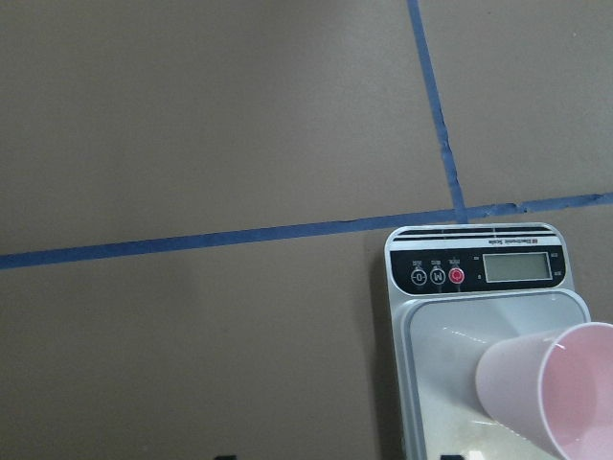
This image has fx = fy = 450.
<question>Please tell me whether point (494, 39) or point (549, 241) is farther from the camera.</question>
<answer>point (494, 39)</answer>
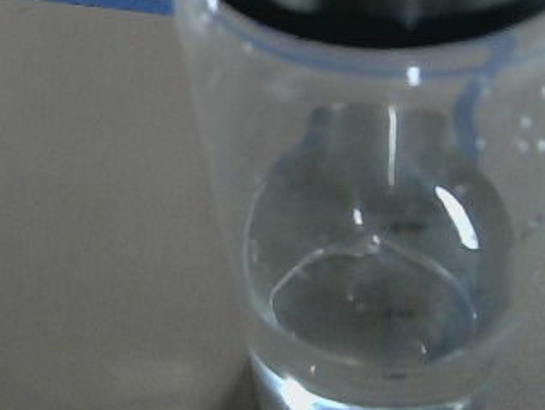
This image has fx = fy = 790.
<question>Please tell me whether point (177, 373) or point (371, 306) is farther from the camera.</question>
<answer>point (177, 373)</answer>
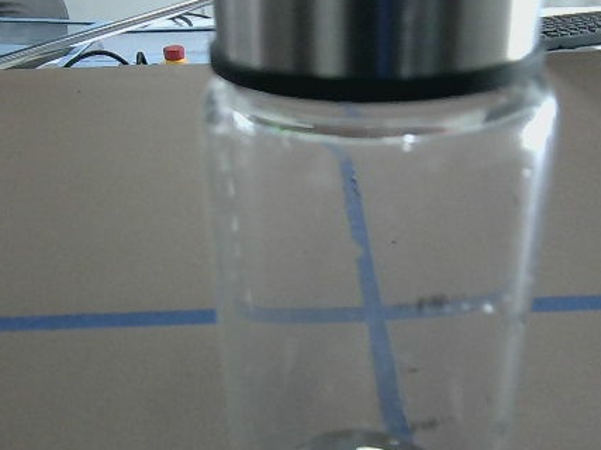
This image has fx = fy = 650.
<question>Please tell me whether point (535, 288) or point (227, 422) is farther from the camera.</question>
<answer>point (535, 288)</answer>
